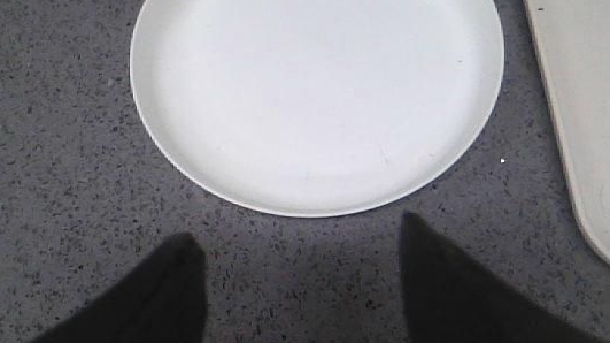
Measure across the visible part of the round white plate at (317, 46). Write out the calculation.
Physical size ≈ 18.3 cm
Edges: (131, 59), (502, 59)
Size in pixels = 502 − 131 = 371 px
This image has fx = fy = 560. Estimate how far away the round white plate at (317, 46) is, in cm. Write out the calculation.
Distance = focal length × physical size ÷ size in pixels = 560 × 18.3 ÷ 371 = 27.6 cm
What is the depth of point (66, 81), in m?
0.307
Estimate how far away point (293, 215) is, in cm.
24.9
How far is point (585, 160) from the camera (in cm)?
26.3
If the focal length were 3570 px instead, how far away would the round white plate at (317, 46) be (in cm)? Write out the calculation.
Distance = focal length × physical size ÷ size in pixels = 3570 × 18.3 ÷ 371 = 176.1 cm
